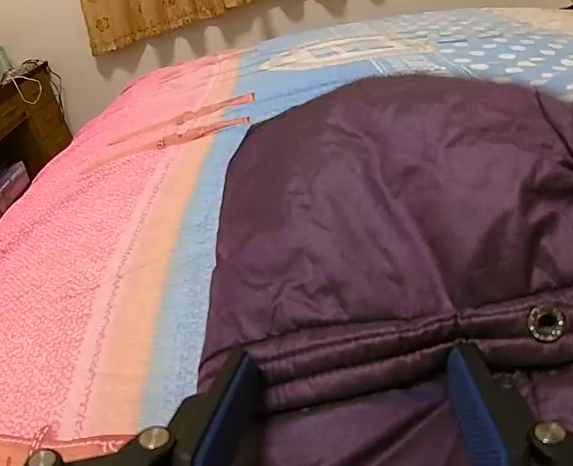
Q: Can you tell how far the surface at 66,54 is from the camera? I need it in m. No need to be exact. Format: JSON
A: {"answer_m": 1.82}
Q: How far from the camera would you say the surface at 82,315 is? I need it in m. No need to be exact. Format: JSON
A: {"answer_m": 0.31}
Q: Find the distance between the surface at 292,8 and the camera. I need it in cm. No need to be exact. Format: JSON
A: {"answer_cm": 181}
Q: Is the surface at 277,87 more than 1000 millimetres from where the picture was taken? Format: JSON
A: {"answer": false}
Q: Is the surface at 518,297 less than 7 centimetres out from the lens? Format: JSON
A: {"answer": false}
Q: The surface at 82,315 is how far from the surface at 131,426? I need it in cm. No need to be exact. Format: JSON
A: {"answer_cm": 13}
